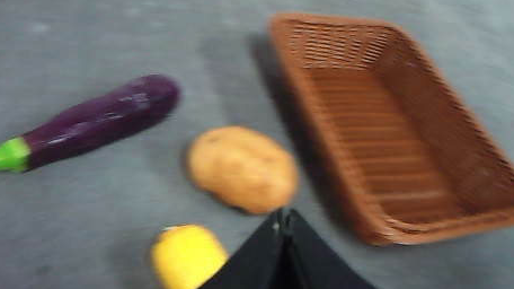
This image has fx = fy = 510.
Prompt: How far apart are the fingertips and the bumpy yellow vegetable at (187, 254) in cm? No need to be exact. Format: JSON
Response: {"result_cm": 22}

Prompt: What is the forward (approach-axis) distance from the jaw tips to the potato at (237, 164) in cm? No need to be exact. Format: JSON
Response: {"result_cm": 25}

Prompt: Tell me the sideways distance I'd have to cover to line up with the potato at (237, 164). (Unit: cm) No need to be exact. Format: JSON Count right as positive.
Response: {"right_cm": -4}

